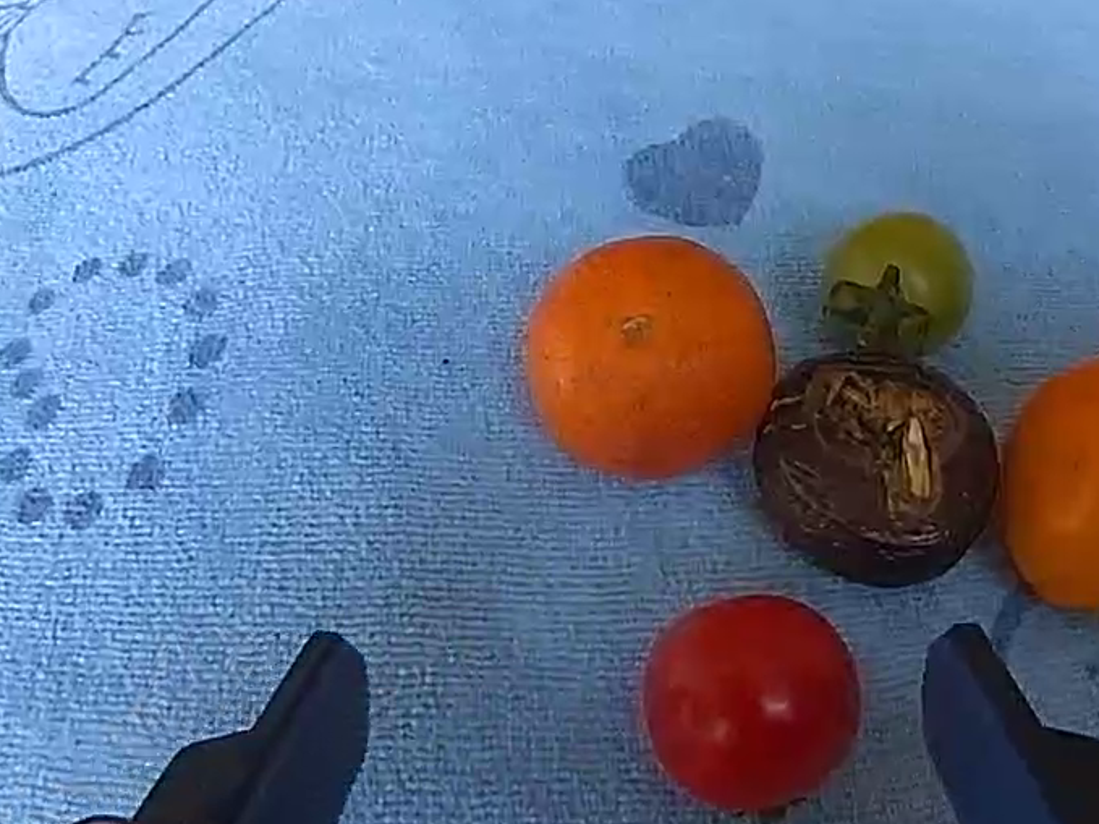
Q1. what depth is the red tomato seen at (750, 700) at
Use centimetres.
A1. roughly 11.9 centimetres

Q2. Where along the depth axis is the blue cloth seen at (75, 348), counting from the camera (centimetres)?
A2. roughly 17.5 centimetres

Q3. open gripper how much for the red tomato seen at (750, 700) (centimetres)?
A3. roughly 2.8 centimetres

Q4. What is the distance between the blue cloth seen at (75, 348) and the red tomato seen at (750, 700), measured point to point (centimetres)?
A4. roughly 14.5 centimetres

